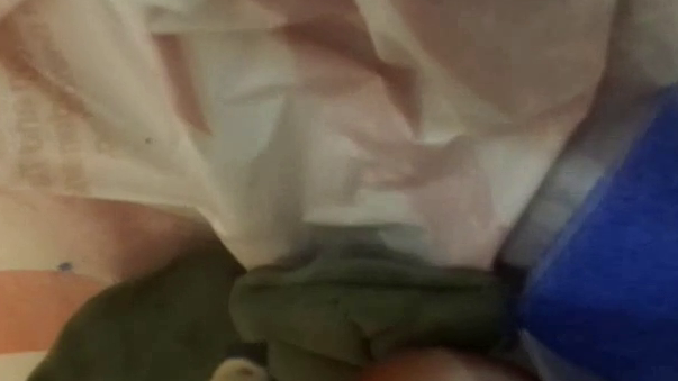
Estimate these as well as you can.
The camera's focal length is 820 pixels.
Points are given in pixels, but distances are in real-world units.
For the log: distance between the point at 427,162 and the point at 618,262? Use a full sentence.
The distance from the point at 427,162 to the point at 618,262 is 40 millimeters.
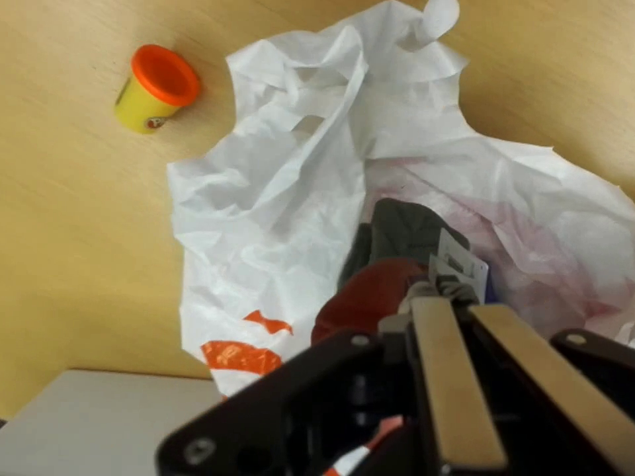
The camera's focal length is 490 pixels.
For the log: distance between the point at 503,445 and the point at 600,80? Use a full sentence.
The distance from the point at 503,445 to the point at 600,80 is 330 millimeters.
